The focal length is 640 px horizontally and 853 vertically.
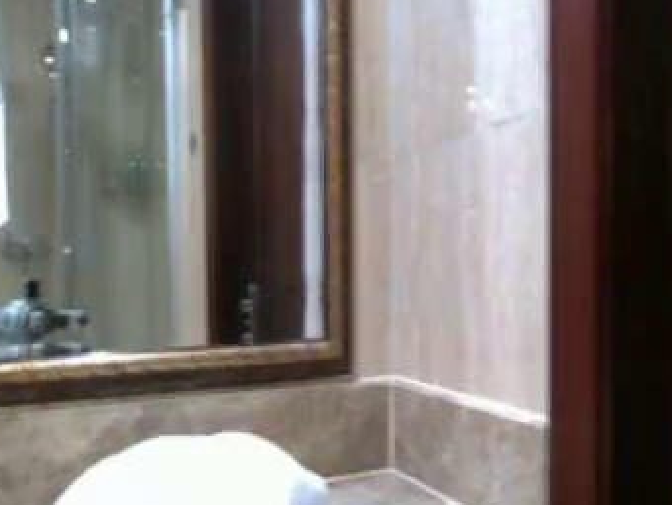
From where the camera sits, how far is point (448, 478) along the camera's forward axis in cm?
88.3

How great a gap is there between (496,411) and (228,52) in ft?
4.42

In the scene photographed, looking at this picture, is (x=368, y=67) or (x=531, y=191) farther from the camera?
(x=368, y=67)

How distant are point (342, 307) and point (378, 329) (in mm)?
86

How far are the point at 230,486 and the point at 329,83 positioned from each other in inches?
19.49

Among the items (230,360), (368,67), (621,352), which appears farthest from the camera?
(368,67)

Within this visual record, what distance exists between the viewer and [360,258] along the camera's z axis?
1040 millimetres

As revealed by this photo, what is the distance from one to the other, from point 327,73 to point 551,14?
351 millimetres

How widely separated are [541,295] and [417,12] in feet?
1.35

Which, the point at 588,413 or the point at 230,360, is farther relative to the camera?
the point at 230,360

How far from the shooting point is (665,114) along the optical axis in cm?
70.0

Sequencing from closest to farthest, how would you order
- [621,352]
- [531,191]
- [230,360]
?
[621,352], [531,191], [230,360]

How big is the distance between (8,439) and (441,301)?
59.7 cm

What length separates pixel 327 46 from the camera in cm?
97.9

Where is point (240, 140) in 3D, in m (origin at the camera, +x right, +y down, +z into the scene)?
(-0.270, -0.235, 1.840)

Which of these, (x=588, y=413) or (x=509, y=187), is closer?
(x=588, y=413)

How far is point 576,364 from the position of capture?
0.69 m

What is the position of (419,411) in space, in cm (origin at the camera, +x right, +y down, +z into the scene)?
(12.8, 18.2, 95.6)

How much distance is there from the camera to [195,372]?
2.905 feet

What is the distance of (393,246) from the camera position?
1.04 meters

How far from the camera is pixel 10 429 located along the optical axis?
77.1 cm

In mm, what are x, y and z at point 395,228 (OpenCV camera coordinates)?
(98, -27, 1044)

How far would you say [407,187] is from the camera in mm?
1013
